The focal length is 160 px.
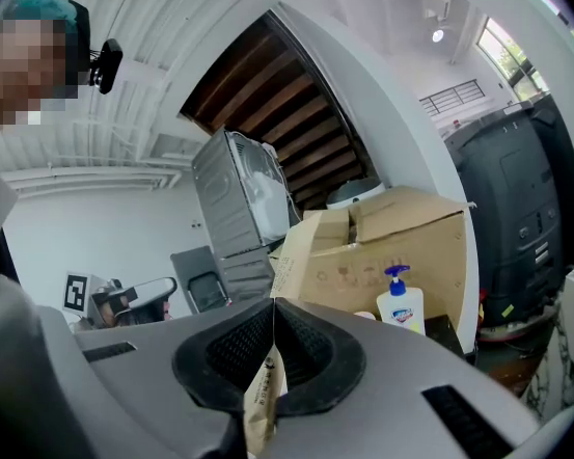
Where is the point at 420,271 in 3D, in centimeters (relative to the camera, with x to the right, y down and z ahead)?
(28.9, 9.4, 27.9)

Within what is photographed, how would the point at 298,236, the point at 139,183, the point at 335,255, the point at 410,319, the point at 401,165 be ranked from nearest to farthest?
the point at 298,236
the point at 410,319
the point at 335,255
the point at 401,165
the point at 139,183

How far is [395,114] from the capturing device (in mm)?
431

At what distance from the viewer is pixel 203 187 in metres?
1.045

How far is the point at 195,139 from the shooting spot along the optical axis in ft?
5.139

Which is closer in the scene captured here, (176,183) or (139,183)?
(139,183)

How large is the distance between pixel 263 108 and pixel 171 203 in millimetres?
1974

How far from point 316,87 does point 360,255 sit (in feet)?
5.480

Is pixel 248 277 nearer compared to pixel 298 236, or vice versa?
pixel 298 236

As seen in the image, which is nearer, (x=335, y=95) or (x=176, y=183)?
(x=335, y=95)

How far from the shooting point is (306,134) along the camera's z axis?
167.4 cm

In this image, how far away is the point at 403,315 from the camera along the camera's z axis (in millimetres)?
244

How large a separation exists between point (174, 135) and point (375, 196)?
2.028 meters

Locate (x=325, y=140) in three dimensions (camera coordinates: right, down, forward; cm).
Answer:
(48.6, -109.6, 175.2)

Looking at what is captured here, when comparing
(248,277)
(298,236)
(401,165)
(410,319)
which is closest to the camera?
(298,236)

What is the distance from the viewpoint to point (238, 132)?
955 mm

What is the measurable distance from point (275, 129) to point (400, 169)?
141.9cm

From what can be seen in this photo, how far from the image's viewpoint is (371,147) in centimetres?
147.9

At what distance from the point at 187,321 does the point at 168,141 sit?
2.441 m

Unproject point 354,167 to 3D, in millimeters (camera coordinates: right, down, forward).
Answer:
(952, -855, 2011)

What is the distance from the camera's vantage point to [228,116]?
53.52 inches

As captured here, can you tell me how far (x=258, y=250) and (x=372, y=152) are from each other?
5.450 ft

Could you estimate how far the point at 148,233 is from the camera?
1757 millimetres
